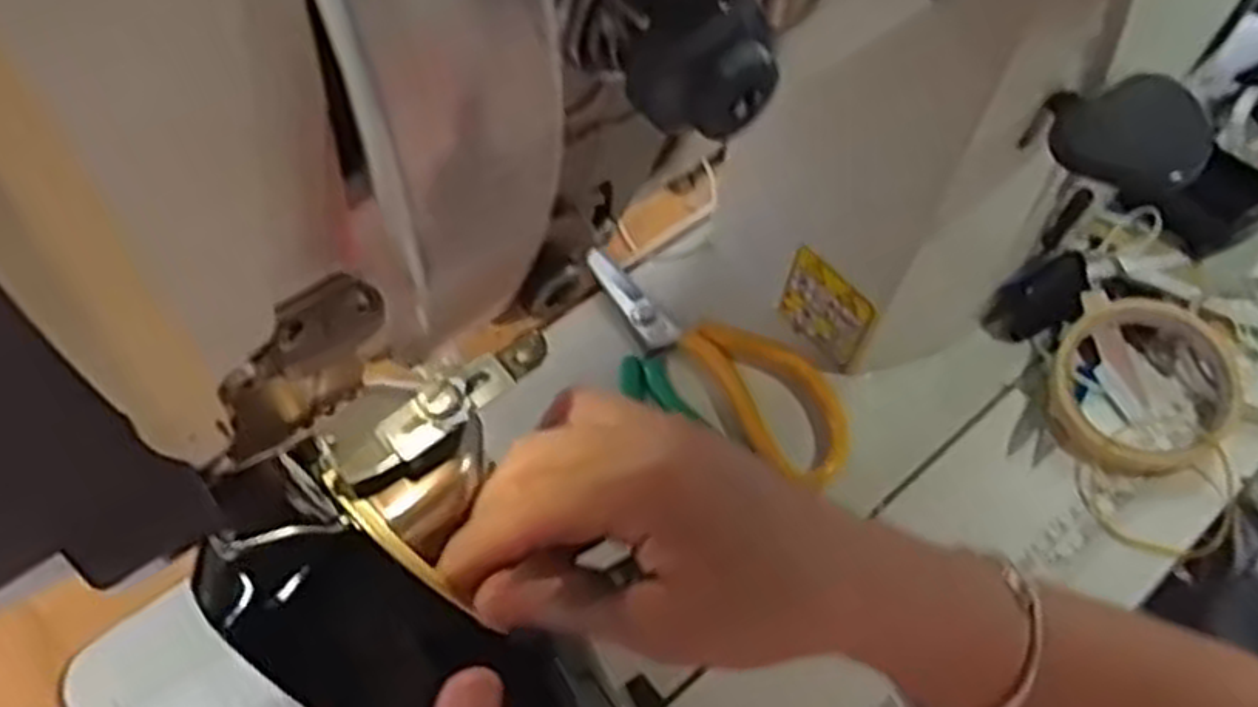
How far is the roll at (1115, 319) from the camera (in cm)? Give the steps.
Edges: (1048, 389), (1245, 389)
Real span ≈ 9.9 cm
Span in the image = 1245 - 1048 = 197 px
Focal length ≈ 1090 px
Distance = focal length * real span / span in the image = 1090 * 9.9 / 197 = 54.8 cm
